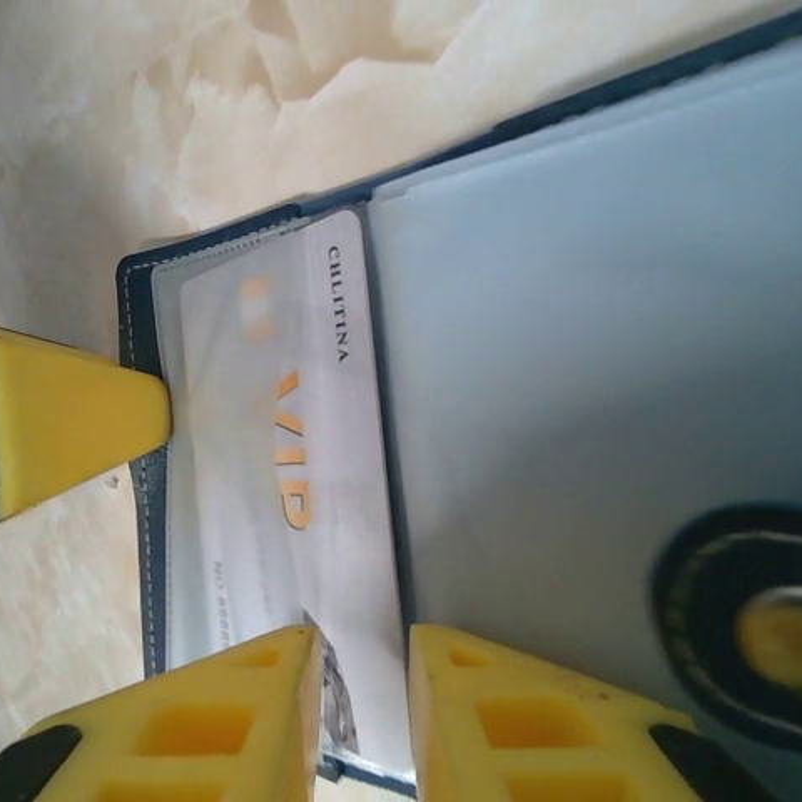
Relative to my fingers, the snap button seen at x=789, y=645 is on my right.
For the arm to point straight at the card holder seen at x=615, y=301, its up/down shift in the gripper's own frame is 2 inches up.
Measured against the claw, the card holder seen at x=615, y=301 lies right.
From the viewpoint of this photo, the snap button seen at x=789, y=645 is 3 inches away.
